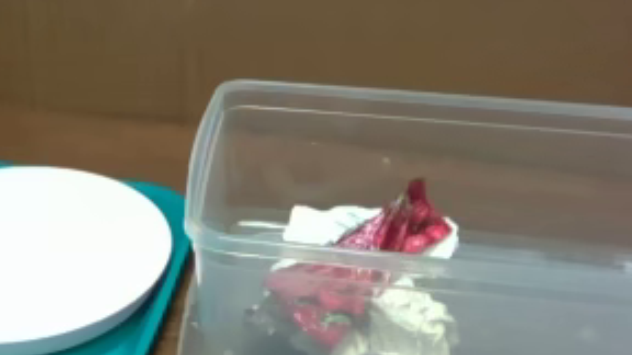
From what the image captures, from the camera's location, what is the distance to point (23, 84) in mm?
632

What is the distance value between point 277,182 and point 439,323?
0.18 meters

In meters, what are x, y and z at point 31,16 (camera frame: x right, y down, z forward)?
(-0.254, -0.145, 0.600)

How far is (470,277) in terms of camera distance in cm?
29.0

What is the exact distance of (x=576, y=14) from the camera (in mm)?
574

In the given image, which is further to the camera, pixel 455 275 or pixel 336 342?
pixel 336 342

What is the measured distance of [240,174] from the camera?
45.5 centimetres

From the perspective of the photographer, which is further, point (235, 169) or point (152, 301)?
point (235, 169)

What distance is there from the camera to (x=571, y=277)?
0.975 feet

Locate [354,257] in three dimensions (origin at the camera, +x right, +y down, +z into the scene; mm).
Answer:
(14, 31, 287)

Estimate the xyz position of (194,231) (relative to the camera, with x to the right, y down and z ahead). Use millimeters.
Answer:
(-51, 22, 293)

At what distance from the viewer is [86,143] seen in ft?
1.91

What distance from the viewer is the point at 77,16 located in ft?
1.96

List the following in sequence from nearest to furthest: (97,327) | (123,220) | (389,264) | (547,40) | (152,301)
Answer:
(389,264) < (97,327) < (152,301) < (123,220) < (547,40)

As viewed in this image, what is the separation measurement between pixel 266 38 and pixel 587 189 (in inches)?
10.61

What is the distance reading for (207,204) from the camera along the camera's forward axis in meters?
0.33

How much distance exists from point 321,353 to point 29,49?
44.0cm

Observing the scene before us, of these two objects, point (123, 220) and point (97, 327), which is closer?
point (97, 327)

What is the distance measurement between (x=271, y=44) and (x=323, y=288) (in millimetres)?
341

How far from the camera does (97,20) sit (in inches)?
23.58

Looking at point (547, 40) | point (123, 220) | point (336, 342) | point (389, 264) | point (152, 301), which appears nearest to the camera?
point (389, 264)

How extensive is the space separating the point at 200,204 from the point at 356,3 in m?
0.32

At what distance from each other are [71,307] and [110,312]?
0.03 metres
